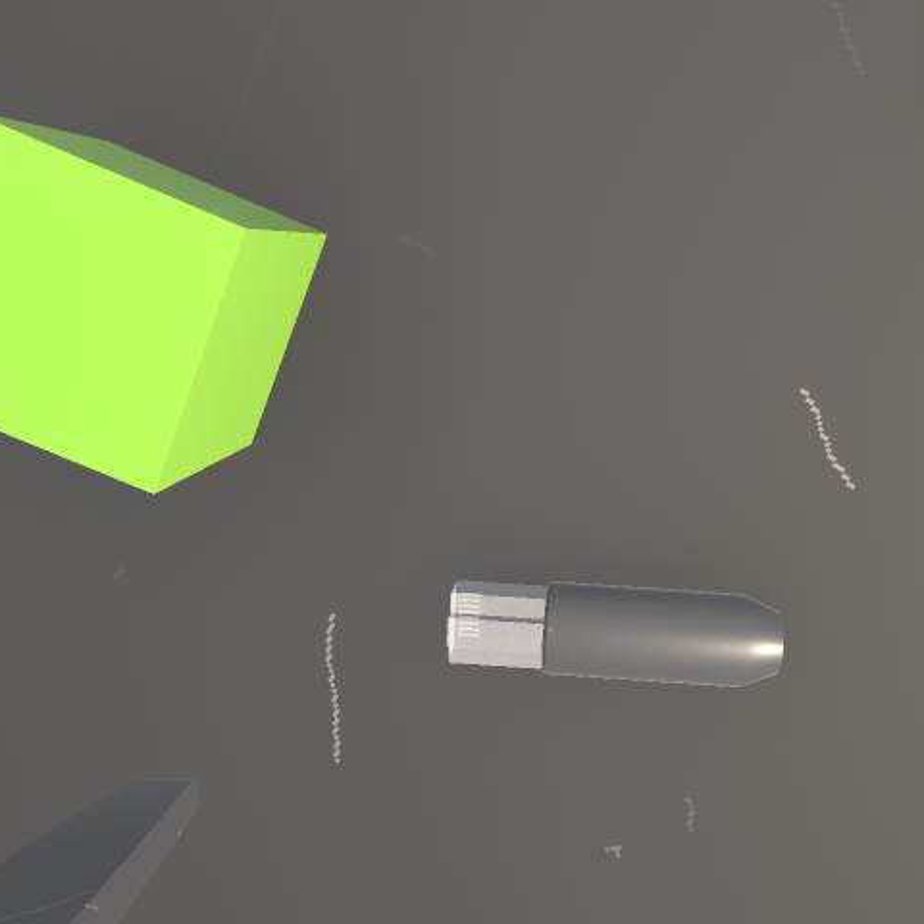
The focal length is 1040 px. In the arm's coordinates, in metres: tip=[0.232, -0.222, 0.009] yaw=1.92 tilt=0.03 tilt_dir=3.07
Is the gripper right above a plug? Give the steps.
Plug: pixel (616, 632)
Spot straight below the gripper: (625, 679)
Offset right in the image ≈ -0.002 m
Offset up in the image ≈ 0.009 m
Image right, in the arm's axes = (cos(yaw), sin(yaw)) = (cos(1.92), sin(1.92)) = (-0.342, 0.940)
Image up, in the arm's axes = (-sin(yaw), cos(yaw)) = (-0.940, -0.342)
Move = offset right × image right + offset up × image up = -0.002 × (-0.342, 0.940) + 0.009 × (-0.940, -0.342) = (-0.008, -0.005) m
Goal = tip + move = (0.232, -0.222) + (-0.008, -0.005) = (0.224, -0.227) m
Distance to move = √((-0.008)² + (-0.005)²) = 0.009 m
Lined up (within 0.02 m)? 0.009 < 0.02, so yes
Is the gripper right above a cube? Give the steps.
Cube: pixel (99, 303)
Spot straight below the gripper: (625, 679)
Offset right in the image ≈ -0.066 m
Offset up in the image ≈ 0.061 m
Image right, in the arm's axes = (cos(yaw), sin(yaw)) = (cos(1.92), sin(1.92)) = (-0.342, 0.940)
Image up, in the arm's axes = (-sin(yaw), cos(yaw)) = (-0.940, -0.342)
Move = offset right × image right + offset up × image up = -0.066 × (-0.342, 0.940) + 0.061 × (-0.940, -0.342) = (-0.035, -0.083) m
Goal = tip + move = (0.232, -0.222) + (-0.035, -0.083) = (0.197, -0.305) m
Distance to move = √((-0.035)² + (-0.083)²) = 0.090 m
Lined up (within 0.02 m)? 0.090 ≥ 0.02, so no
